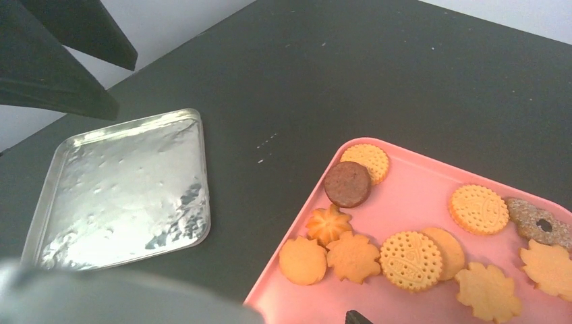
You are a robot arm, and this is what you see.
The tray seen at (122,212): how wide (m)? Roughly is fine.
I'd say 0.19 m.
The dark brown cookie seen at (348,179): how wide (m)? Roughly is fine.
I'd say 0.04 m.
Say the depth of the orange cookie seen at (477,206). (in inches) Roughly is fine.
Around 10 in.
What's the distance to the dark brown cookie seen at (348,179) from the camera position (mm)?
The depth is 270 mm.
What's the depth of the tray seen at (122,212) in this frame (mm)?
Roughly 304 mm.
